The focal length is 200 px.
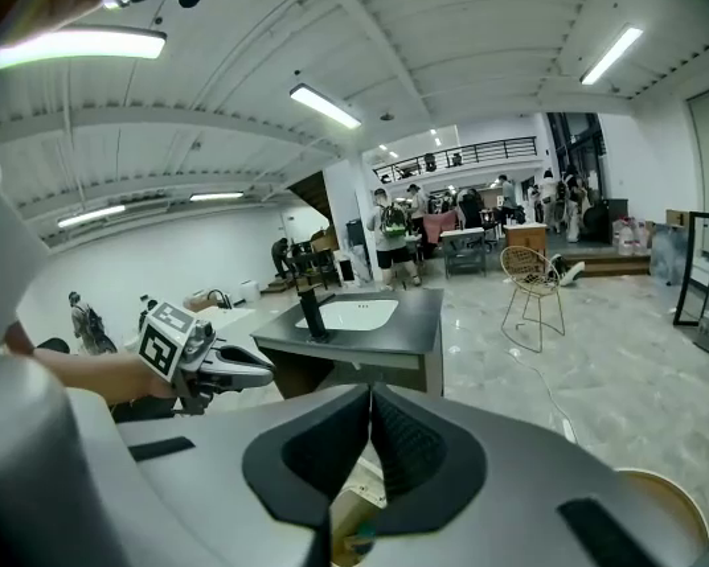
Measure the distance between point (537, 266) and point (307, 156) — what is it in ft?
15.772

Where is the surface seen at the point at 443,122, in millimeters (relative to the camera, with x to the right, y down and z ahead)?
(1435, -2748, 2665)

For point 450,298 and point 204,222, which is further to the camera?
point 204,222

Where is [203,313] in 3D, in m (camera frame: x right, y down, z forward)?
(-2.246, 0.430, 2.618)

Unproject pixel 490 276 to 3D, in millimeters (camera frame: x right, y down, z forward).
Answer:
(2195, -121, 2841)

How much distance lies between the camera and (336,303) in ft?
3.586

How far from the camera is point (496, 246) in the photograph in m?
3.435

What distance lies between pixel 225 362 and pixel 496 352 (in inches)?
68.15

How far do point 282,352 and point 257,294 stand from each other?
4.939 meters

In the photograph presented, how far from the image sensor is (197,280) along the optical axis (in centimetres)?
456.8

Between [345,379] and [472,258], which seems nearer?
[345,379]

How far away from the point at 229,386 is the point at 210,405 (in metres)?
2.006

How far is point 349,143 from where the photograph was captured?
3.577m

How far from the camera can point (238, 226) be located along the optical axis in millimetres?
5367

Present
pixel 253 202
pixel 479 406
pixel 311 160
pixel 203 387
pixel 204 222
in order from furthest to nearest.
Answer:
1. pixel 253 202
2. pixel 204 222
3. pixel 311 160
4. pixel 479 406
5. pixel 203 387

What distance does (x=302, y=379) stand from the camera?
1.136 metres

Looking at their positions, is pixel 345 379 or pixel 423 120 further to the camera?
pixel 423 120

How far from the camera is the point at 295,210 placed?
652.0 centimetres

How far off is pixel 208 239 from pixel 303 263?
2702 mm

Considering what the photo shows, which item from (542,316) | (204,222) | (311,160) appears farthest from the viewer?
(204,222)

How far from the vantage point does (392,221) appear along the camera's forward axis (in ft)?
9.347

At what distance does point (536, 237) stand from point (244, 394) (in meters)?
4.246

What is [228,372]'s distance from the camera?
0.774ft
